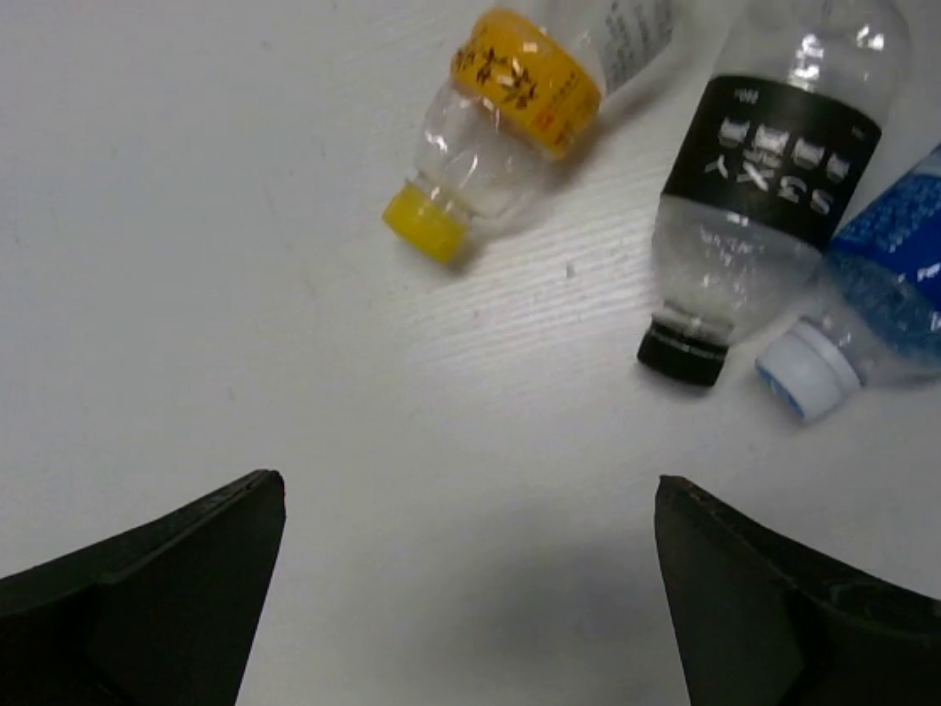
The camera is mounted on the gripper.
<question>If I drag the black-labelled bottle at pixel (786, 127) straight toward the blue-labelled bottle at pixel (933, 275), which way does it move in the image, right or left?</question>
<answer>right</answer>
<question>Suppose the blue-labelled bottle at pixel (933, 275) is dragged straight away from the black-labelled bottle at pixel (786, 127). Which way does it move in the camera's view, right or left?</question>
<answer>right</answer>
<question>In standard image coordinates, where y grows downward, which of the black-labelled bottle at pixel (786, 127) or the blue-labelled bottle at pixel (933, 275) has the smaller y value?</question>
<answer>the black-labelled bottle</answer>
<question>Reading the photo as a north-up map, which of the blue-labelled bottle at pixel (933, 275) or the black-labelled bottle at pixel (786, 127) would you reach first when walking in from its southern edge?</question>
<answer>the blue-labelled bottle</answer>
